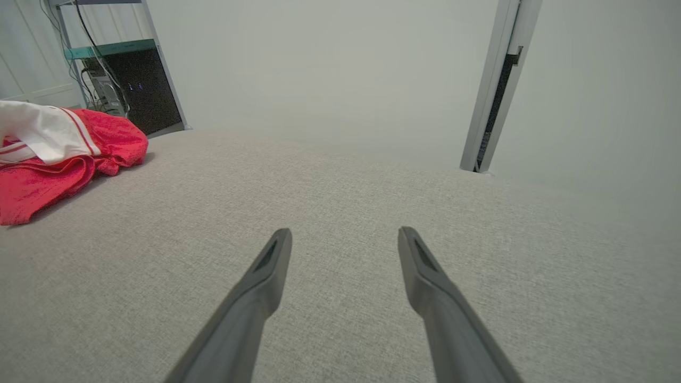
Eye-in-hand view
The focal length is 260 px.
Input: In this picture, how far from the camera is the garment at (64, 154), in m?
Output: The depth is 0.324 metres.
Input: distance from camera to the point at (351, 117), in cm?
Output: Depth: 69.8 centimetres.
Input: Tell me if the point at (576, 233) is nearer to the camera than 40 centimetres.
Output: Yes.
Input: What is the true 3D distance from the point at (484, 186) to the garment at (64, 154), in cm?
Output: Close to 53.9 centimetres.
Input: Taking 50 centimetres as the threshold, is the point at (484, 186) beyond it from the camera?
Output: No.
